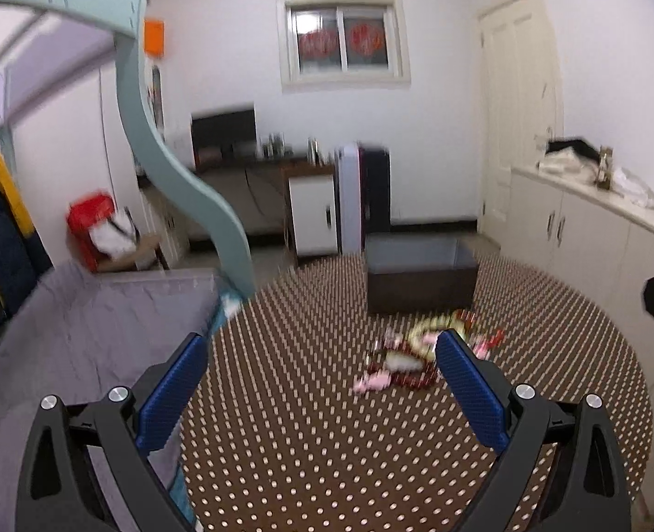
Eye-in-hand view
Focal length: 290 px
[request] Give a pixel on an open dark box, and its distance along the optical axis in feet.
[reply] <420, 275>, 1.1 feet
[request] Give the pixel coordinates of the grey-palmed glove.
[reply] I can't see the grey-palmed glove here.
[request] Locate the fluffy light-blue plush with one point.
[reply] I can't find the fluffy light-blue plush in this picture.
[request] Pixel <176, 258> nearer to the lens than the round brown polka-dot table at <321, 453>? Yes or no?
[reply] No.
